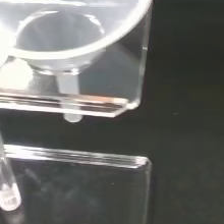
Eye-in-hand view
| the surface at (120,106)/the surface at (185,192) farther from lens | surface at (185,192) |
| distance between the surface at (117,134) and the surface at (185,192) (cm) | 7.3 |
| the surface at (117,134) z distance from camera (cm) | 49.5 |
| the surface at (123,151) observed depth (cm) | 48.6 |
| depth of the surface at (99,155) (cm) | 48.3 |
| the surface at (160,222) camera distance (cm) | 44.9 |
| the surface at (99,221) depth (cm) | 45.0 |
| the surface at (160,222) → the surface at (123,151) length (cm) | 6.6 |
